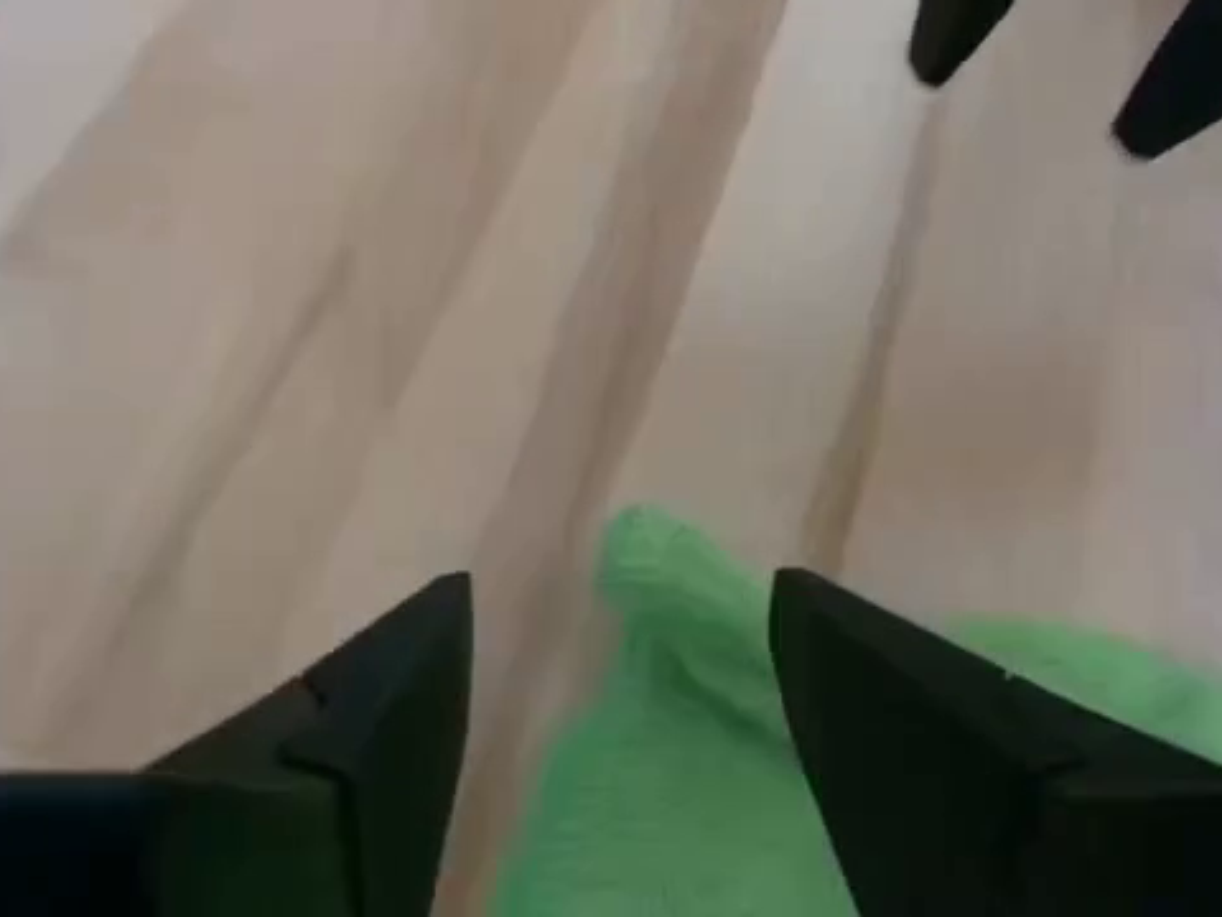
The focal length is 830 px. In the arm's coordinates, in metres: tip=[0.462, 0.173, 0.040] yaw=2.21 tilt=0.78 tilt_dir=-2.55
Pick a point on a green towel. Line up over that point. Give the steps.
Green towel: pixel (670, 829)
Going straight down, the gripper lands at: (588, 665)
Offset right in the picture: about 0.013 m
Offset up in the picture: about -0.027 m
Picture right, in the arm's axes = (cos(yaw), sin(yaw)) = (cos(2.21), sin(2.21)) = (-0.597, 0.803)
Picture up, in the arm's axes = (-sin(yaw), cos(yaw)) = (-0.803, -0.597)
Move = offset right * picture right + offset up * picture up = 0.013 * (-0.597, 0.803) + (-0.027) * (-0.803, -0.597) = (0.014, 0.027) m
Goal = tip + move = (0.462, 0.173) + (0.014, 0.027) = (0.476, 0.200) m
Length of the move = sqrt(0.014^2 + 0.027^2) = 0.030 m
Already lined up (within 0.02 m)? 0.030 >= 0.02, so no
